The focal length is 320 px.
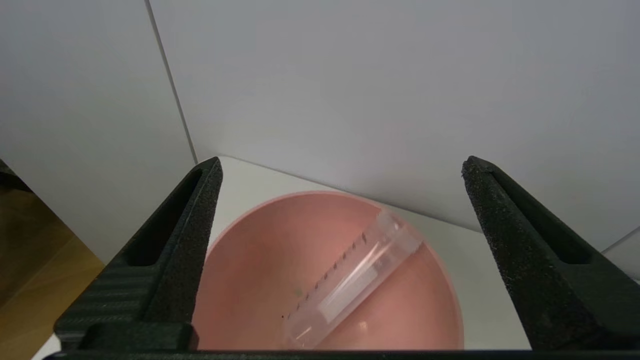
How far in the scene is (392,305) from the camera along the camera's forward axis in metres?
0.23

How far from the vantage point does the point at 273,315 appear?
234 mm

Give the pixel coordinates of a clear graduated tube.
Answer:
(349, 272)

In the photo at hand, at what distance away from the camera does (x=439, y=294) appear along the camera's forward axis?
19.4 centimetres

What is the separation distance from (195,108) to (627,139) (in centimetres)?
33.3

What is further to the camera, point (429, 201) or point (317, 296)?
point (429, 201)

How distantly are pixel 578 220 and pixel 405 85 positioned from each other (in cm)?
18.6

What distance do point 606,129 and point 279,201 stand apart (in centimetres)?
21.5

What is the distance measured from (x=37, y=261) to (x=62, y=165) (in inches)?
34.05

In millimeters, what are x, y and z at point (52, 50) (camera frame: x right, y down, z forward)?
(-255, -123, 307)

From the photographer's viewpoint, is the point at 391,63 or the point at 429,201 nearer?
the point at 391,63

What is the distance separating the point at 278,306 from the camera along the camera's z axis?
0.24 metres

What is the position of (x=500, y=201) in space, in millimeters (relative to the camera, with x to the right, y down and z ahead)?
(56, 7, 97)

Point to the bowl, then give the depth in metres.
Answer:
(240, 260), 0.218 metres

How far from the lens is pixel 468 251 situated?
28.9 centimetres

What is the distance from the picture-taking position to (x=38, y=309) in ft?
3.19

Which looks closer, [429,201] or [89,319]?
[89,319]

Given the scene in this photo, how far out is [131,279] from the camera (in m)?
0.07

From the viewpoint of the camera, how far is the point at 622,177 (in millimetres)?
222
